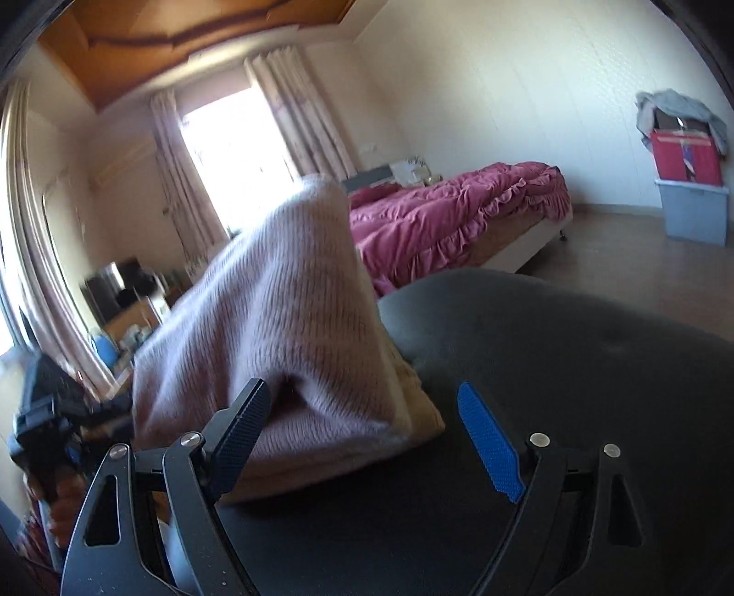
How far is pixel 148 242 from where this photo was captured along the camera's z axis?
203.6 cm

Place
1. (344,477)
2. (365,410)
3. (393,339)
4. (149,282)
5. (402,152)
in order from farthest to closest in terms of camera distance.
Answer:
(402,152) > (149,282) > (393,339) > (344,477) > (365,410)

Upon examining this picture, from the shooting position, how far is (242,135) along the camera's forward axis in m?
2.186

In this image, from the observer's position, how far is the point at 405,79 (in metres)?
2.333

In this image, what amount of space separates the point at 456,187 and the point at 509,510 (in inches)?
53.72

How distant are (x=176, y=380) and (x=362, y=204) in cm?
232.5

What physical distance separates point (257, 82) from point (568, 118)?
2.817 meters

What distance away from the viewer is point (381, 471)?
0.618ft

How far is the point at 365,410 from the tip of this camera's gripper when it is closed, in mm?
19

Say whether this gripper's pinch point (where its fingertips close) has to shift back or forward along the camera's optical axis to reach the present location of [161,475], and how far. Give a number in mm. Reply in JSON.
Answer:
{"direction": "back", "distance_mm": 76}

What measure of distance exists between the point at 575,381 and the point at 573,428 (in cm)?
4.6

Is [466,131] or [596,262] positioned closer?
[596,262]

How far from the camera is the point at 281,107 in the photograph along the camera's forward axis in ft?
7.221

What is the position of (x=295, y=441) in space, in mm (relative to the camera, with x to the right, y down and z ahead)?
(-39, 80, 150)

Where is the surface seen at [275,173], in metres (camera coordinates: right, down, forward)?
(-0.833, -1.265, 2.411)

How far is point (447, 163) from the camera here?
271.1 centimetres

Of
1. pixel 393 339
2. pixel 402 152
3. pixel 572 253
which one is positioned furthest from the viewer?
pixel 402 152

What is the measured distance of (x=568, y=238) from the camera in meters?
1.441

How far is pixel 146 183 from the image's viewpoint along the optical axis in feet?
6.228

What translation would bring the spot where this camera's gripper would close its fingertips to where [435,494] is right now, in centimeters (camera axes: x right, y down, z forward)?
(4.7, 8.8, 2.3)

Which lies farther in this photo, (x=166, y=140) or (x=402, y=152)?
(x=402, y=152)

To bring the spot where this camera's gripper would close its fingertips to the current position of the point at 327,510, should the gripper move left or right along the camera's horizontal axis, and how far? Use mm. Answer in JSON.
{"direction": "left", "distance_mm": 28}

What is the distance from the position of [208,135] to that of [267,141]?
605 millimetres

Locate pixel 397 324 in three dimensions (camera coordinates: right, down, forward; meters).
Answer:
(0.047, 0.025, 0.379)

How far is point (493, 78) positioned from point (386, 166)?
59.21 inches

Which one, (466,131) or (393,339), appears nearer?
(393,339)

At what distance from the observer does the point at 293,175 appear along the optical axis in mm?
2439
